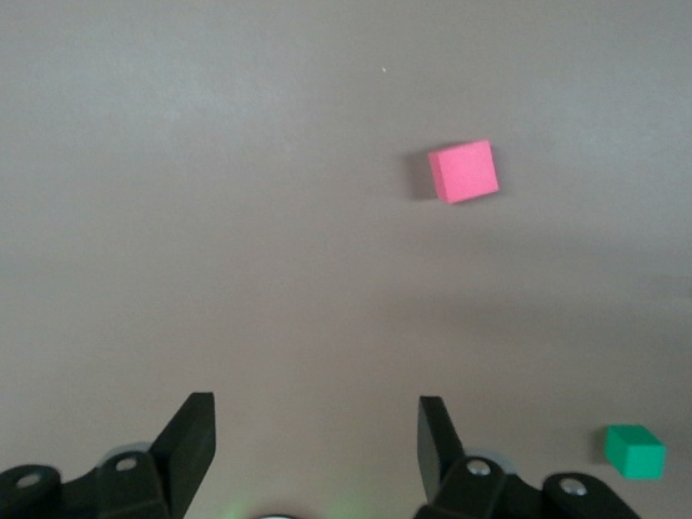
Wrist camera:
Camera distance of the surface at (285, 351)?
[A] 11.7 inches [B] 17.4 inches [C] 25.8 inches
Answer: C
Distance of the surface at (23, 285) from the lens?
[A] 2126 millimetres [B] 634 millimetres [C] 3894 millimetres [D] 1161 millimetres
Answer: B
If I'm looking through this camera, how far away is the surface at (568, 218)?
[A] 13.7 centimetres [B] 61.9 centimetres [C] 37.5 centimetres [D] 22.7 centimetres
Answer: B
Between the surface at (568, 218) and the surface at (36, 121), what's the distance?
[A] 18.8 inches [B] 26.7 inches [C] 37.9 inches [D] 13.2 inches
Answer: B
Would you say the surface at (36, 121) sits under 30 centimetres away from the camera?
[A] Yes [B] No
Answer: B
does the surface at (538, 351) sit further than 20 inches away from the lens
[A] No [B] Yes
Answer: B
